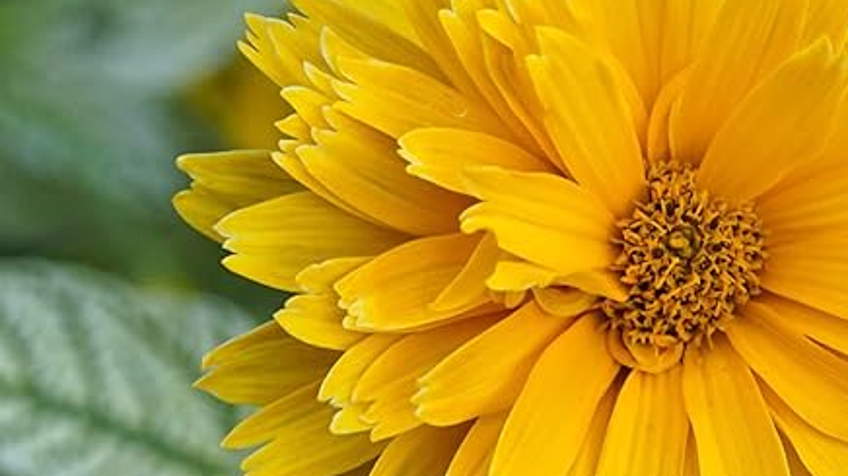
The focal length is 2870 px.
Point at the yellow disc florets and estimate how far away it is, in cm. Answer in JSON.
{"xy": [683, 263], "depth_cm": 23.1}
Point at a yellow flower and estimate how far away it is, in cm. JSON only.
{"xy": [670, 259], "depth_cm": 23.1}
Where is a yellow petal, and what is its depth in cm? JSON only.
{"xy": [738, 451], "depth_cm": 22.5}
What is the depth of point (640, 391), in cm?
22.9
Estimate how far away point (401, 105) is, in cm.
22.0
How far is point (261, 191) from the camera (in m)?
0.229
